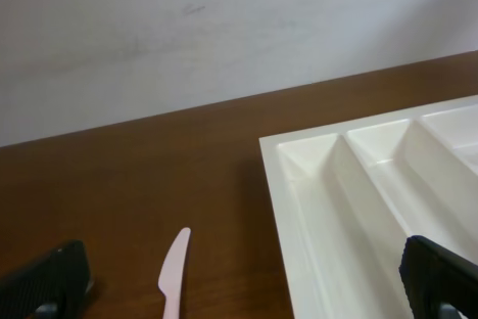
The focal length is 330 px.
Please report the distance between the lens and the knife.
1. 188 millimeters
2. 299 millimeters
2
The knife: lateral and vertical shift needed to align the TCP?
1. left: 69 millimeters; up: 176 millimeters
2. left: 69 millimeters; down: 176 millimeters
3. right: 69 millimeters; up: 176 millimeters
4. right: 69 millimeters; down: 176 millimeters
2
